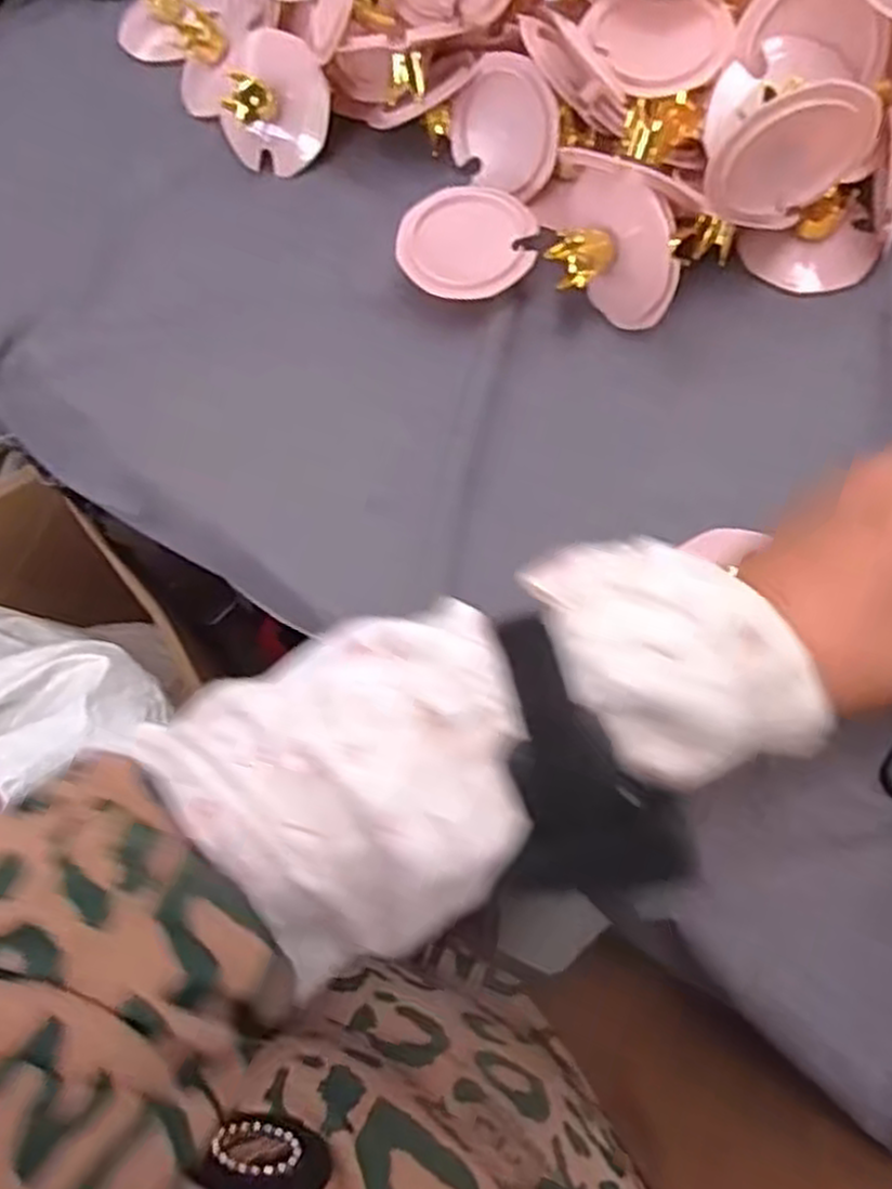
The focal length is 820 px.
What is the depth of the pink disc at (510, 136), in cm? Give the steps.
Edges: (507, 51), (507, 194)
Real span ~ 8.2 cm
Apparent span = 194 - 51 = 143 px
Distance = focal length * real span / apparent span = 820 * 8.2 / 143 = 47.0 cm
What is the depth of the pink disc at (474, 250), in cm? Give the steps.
Edges: (394, 252), (535, 253)
Real span ~ 7.8 cm
Apparent span = sqrt((535 - 394)**2 + (253 - 252)**2) = 141 px
Distance = focal length * real span / apparent span = 820 * 7.8 / 141 = 45.4 cm
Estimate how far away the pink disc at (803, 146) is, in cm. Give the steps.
Edges: (716, 213), (867, 88)
Real span ~ 9.4 cm
Apparent span = sqrt((867 - 716)**2 + (213 - 88)**2) = 196 px
Distance = focal length * real span / apparent span = 820 * 9.4 / 196 = 39.3 cm
